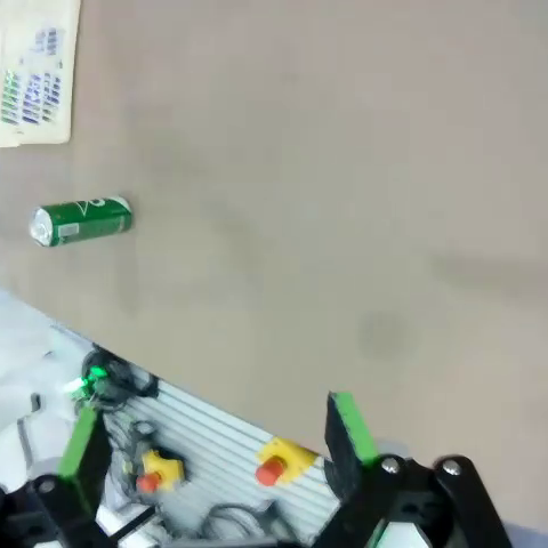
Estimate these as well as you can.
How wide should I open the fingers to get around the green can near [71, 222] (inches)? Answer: 2.0 in
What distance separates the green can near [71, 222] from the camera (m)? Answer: 0.469 m
